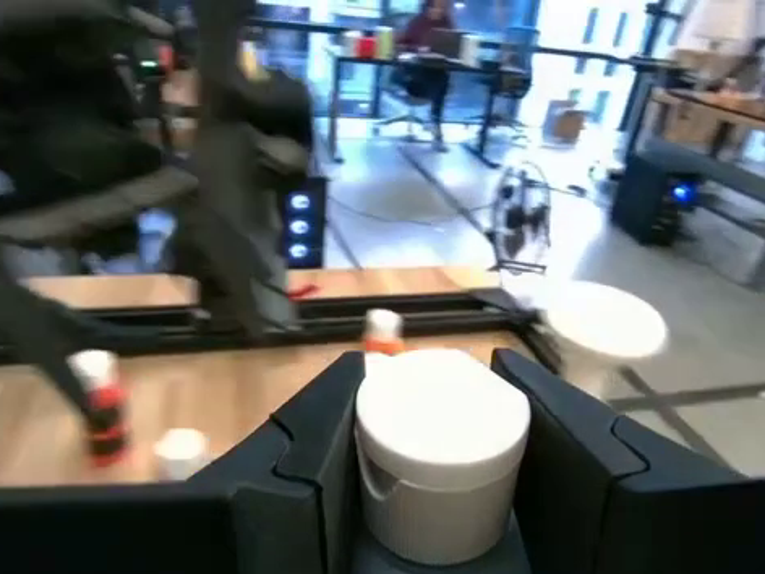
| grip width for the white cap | 1.0in |
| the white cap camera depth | 3.0in |
